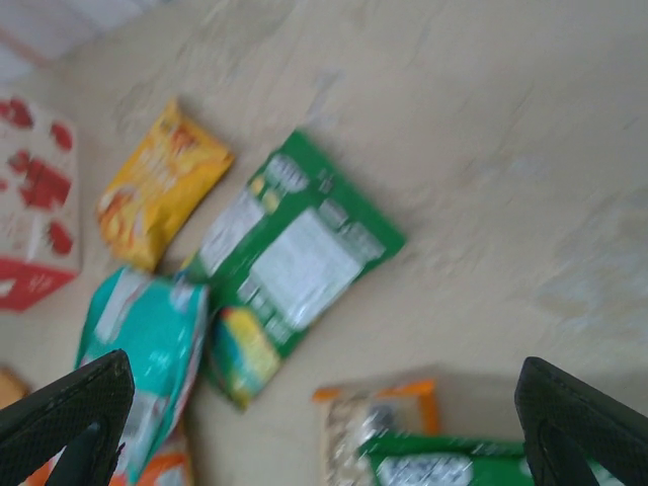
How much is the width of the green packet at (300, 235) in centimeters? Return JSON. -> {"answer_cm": 13.5}
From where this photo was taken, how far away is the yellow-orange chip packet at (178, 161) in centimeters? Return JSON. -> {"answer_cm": 34.9}
